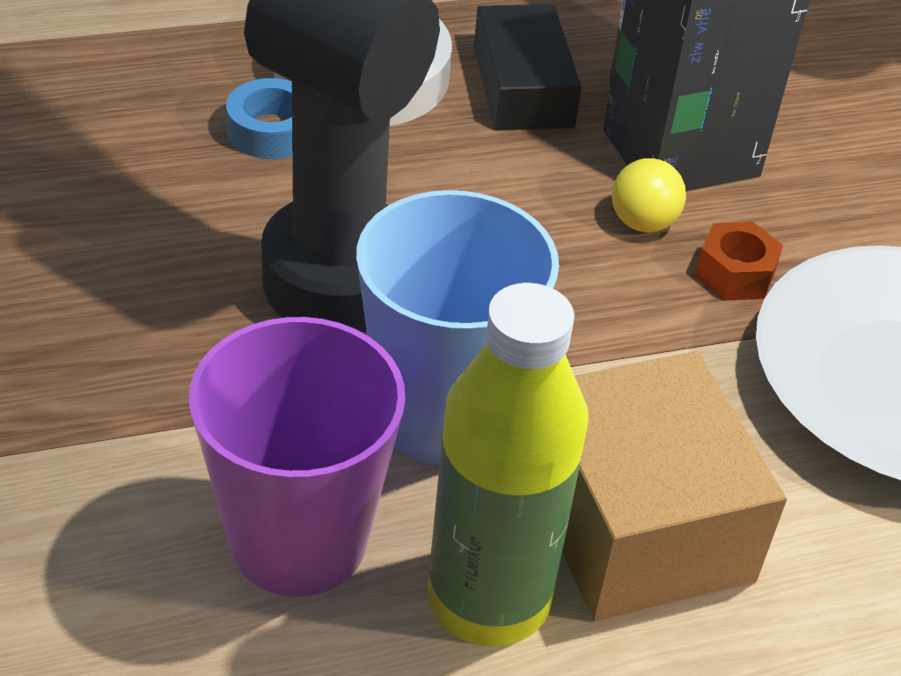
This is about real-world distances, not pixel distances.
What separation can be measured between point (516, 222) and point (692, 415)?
0.115 meters

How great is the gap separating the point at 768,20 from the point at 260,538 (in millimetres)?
385

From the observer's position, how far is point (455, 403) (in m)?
0.553

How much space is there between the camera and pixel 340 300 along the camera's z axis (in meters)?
0.726

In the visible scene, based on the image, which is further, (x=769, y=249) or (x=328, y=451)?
(x=769, y=249)

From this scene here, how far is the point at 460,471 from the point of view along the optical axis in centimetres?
56.0

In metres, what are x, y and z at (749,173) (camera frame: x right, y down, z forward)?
(0.171, -0.094, 0.854)

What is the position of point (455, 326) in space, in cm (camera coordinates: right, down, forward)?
(0.2, -0.5, 61.2)

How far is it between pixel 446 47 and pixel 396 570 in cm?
36.1

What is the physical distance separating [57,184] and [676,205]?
33.5cm

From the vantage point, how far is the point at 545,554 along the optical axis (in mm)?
591

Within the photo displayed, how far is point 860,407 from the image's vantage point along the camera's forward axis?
732 mm

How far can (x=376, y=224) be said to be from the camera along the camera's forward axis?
653 millimetres

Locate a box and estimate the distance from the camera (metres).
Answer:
(526,67), 0.867 metres

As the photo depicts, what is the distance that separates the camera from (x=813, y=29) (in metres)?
0.971

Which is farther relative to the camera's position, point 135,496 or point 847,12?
point 847,12

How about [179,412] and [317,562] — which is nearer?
[317,562]

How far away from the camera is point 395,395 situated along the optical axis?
59.8 centimetres
